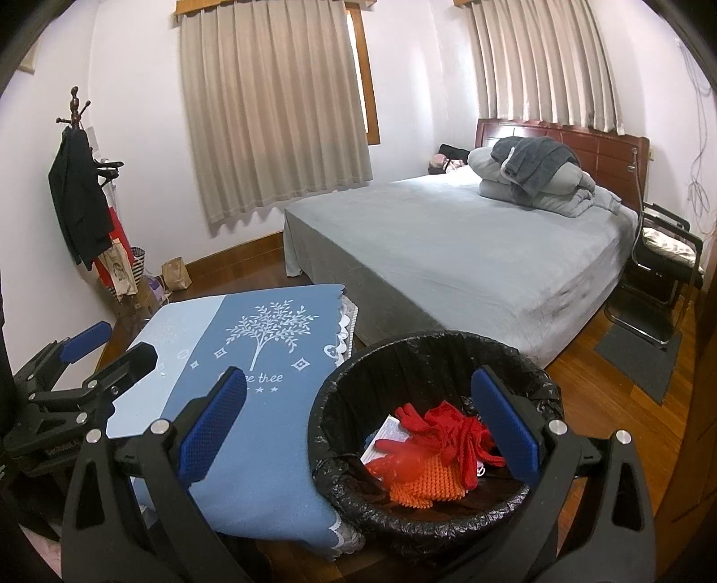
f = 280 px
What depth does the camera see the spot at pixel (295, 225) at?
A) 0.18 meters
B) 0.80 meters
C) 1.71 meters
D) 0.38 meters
C
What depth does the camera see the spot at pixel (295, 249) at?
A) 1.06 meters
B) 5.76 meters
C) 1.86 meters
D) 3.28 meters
C
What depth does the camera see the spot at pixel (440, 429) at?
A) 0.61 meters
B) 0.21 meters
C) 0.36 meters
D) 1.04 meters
C
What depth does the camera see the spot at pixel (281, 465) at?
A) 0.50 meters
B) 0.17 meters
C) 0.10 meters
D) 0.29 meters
D
